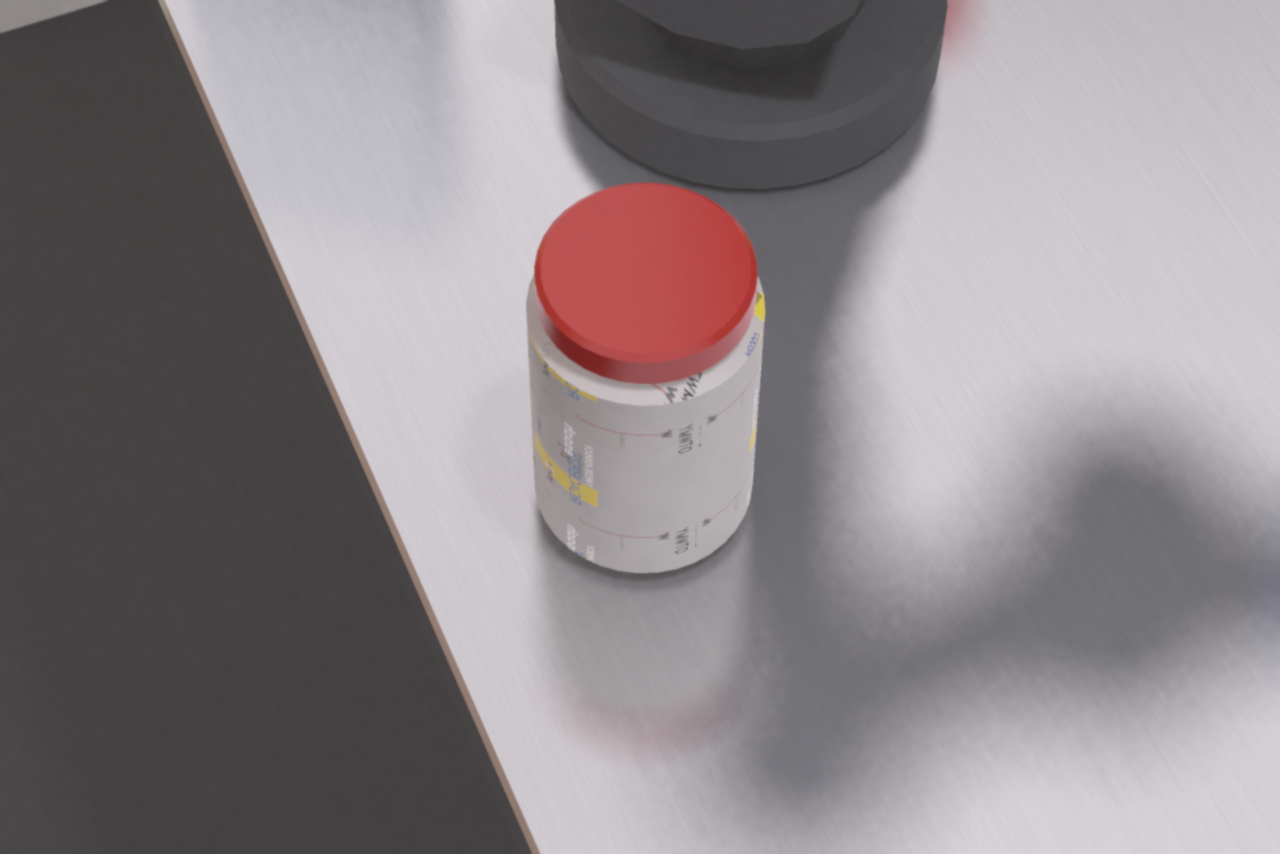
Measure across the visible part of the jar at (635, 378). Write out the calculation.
Physical size ≈ 7.0 cm
Endpoints: (529, 378), (759, 378)
Apparent size = 759 - 529 = 230 px
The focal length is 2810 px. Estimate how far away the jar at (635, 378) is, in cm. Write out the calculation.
Distance = focal length * physical size / apparent size = 2810 * 7.0 / 230 = 85.5 cm
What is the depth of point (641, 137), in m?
0.996
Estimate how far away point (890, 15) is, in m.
1.006
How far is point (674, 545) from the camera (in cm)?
90.0
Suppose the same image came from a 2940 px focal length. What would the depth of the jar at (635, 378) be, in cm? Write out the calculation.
Distance = focal length * physical size / apparent size = 2940 * 7.0 / 230 = 89.5 cm
